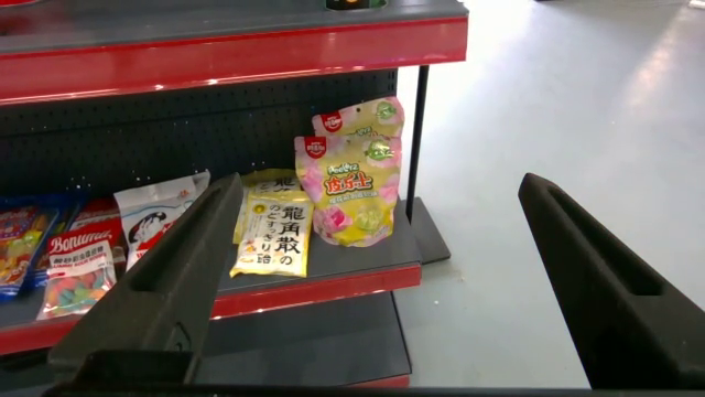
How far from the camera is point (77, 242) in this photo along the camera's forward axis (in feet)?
2.099

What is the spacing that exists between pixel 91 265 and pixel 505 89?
1.880 metres

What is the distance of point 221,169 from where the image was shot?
2.582 feet

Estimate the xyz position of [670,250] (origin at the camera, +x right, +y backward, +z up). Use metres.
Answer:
(1.088, -1.235, -0.177)

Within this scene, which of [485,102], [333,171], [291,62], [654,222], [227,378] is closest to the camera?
[291,62]

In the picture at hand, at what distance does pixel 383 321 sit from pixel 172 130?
0.703 m

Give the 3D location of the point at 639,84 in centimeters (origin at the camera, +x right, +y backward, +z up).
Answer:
(152.3, -191.1, 60.6)

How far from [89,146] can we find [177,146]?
6.26 inches

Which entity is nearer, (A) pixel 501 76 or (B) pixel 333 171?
(B) pixel 333 171

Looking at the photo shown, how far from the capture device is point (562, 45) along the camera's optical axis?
2162 mm

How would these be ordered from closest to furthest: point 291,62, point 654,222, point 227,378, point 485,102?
point 291,62, point 227,378, point 654,222, point 485,102

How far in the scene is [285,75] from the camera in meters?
0.332

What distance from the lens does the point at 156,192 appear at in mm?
701

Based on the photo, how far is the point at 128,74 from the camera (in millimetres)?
314

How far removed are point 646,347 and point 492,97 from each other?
6.387ft

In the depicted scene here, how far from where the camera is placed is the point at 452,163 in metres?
1.519

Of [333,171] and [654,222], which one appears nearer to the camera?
[333,171]

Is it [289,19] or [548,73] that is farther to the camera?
[548,73]

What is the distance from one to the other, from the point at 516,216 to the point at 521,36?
4.816 feet

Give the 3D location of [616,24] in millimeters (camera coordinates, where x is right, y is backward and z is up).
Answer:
(1714, -2338, 1126)

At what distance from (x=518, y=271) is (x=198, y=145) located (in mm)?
1012

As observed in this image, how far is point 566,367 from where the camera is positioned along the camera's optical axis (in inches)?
38.14

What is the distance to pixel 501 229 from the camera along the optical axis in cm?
128.4
